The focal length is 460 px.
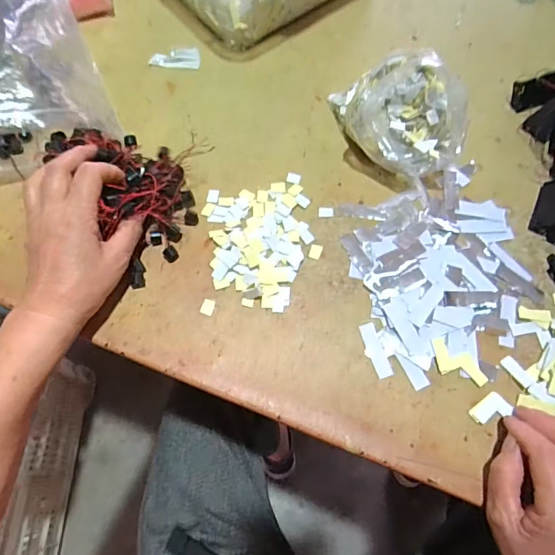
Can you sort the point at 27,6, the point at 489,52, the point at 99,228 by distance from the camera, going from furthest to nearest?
the point at 489,52, the point at 27,6, the point at 99,228

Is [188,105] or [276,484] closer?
[188,105]

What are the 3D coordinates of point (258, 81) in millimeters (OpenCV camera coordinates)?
(-21, -218, 507)

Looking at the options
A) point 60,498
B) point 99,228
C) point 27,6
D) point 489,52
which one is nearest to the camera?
point 99,228

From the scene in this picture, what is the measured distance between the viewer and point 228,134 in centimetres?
47.2

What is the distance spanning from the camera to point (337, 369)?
1.242ft

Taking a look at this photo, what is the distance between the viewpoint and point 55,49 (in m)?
0.435

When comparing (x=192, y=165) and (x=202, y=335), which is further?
(x=192, y=165)

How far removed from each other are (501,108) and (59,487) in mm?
1026

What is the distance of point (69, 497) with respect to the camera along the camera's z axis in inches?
38.58

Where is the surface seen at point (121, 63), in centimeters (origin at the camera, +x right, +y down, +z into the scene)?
(-17.3, -23.7, 50.7)

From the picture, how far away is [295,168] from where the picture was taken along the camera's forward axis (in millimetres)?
459

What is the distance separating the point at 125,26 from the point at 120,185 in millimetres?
262

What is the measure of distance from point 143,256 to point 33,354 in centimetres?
12.6

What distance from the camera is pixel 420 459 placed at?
0.350 meters

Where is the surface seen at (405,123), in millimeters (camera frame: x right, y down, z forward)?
(122, -146, 435)

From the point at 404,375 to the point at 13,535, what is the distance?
29.99 inches

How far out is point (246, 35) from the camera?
50.8cm

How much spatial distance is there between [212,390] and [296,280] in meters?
0.121

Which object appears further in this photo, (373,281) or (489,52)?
(489,52)

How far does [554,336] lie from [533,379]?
0.150 ft

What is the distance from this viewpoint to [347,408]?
0.366 meters

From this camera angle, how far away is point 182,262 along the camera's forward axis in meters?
0.415
